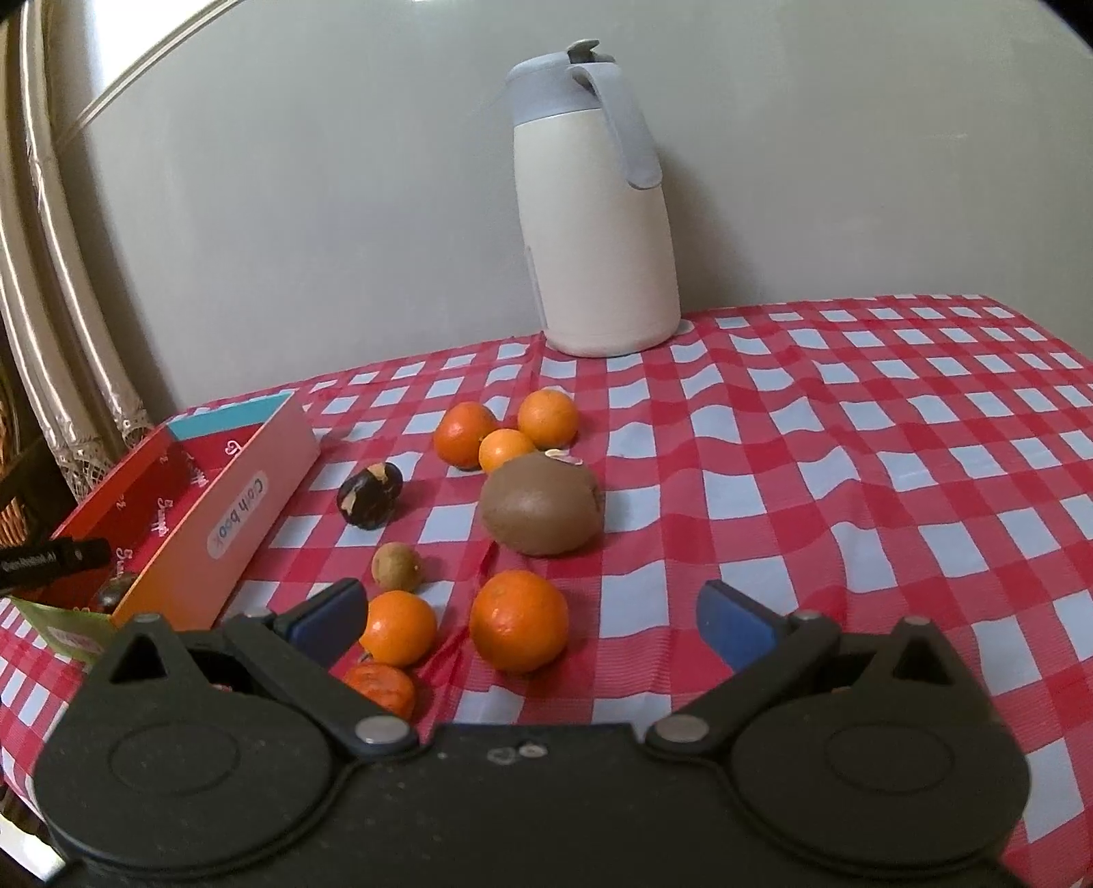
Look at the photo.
> With a barrier placed midway between the small tan round fruit near (396, 565) and the tall cream jug, which side of it in the image, right or left, would the arm reach to grab the tall cream jug?
right
> Is a small cleared corner of the counter enough for the tall cream jug if it's enough for the brown kiwi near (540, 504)?
no
> If a laser pointer held at the small tan round fruit near (396, 565) put its dot on the tall cream jug, in which direction across the image was it shining, left or right?
right
> To fill a windowsill from end to end, which would you need a greater number of, the brown kiwi or the tall cream jug?
the brown kiwi
